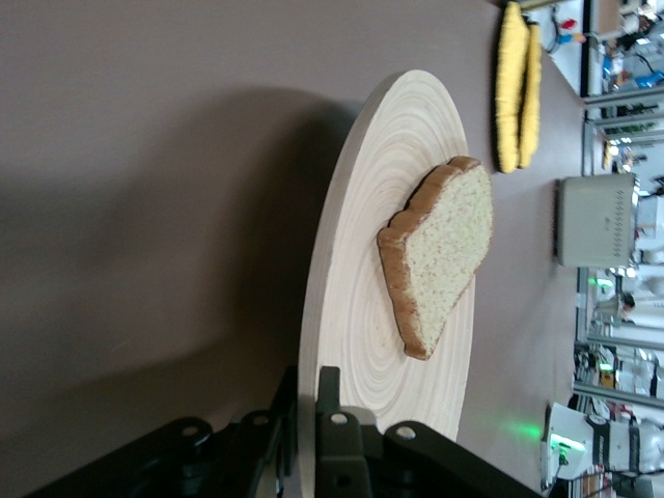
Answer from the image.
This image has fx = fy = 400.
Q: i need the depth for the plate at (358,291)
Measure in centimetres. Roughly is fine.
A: 23
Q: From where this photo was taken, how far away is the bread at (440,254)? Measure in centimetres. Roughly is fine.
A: 29
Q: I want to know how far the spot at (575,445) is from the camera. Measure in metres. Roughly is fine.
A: 1.07
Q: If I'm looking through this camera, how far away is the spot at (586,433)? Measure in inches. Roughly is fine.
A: 42
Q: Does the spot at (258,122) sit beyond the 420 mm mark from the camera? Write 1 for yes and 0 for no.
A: 0
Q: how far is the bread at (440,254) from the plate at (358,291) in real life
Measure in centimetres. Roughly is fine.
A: 9
